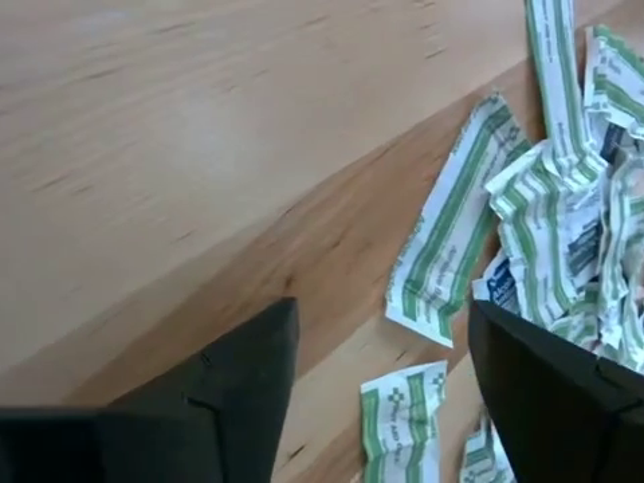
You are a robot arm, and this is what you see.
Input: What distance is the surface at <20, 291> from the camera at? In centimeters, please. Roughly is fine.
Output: about 7 cm
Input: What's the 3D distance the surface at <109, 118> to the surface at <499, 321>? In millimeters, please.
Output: about 81 mm
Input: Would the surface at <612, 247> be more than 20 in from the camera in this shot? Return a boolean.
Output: false
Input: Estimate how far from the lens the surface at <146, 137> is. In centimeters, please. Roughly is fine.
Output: about 8 cm
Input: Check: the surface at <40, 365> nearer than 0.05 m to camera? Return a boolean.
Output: false
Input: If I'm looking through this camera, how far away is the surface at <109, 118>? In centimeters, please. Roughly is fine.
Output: about 7 cm
